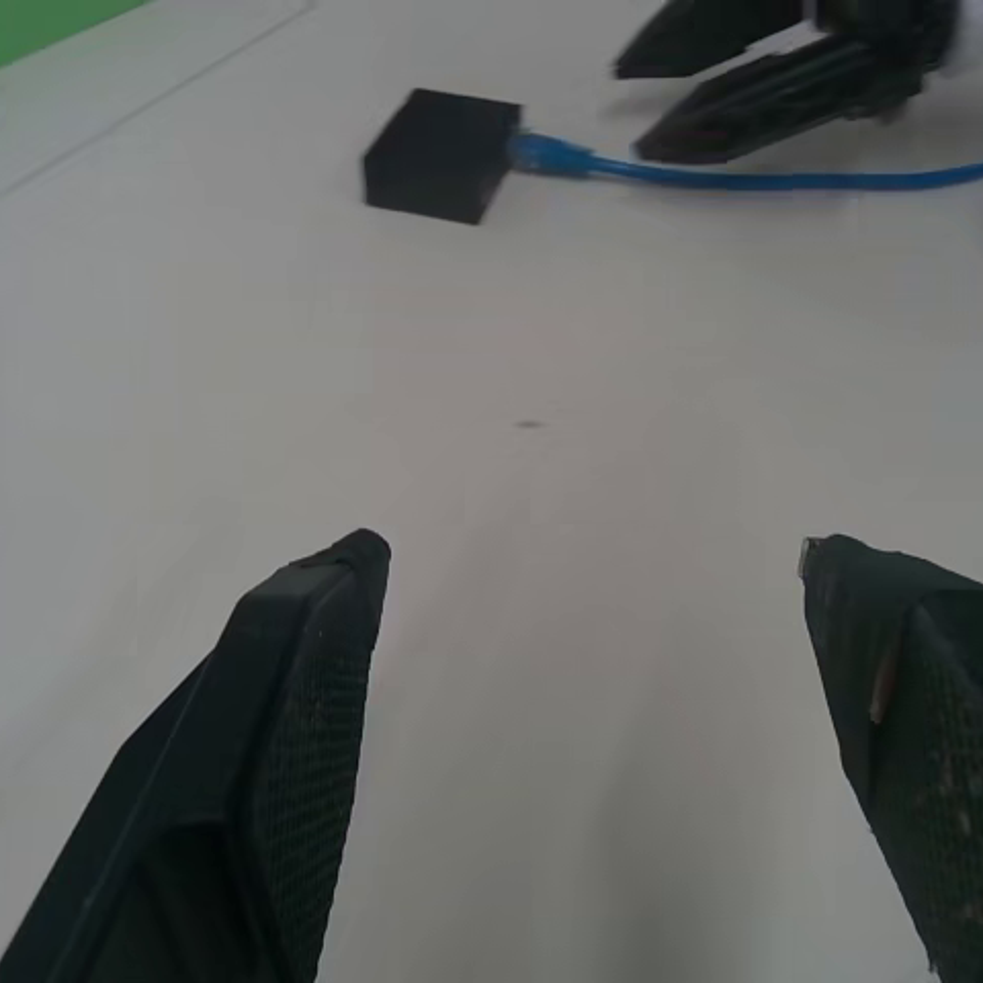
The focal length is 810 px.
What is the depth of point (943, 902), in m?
0.068
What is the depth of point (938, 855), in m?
0.069
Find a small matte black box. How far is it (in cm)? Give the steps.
Location: (437, 164)
Endpoints: (376, 143), (509, 167)
Size in the image = √((509 − 376)² + (167 − 143)²) = 135 px
True size ≈ 4.8 cm
Depth = focal length × true size ÷ size in the image = 810 × 4.8 ÷ 135 = 28.8 cm
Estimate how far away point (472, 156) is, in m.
0.284
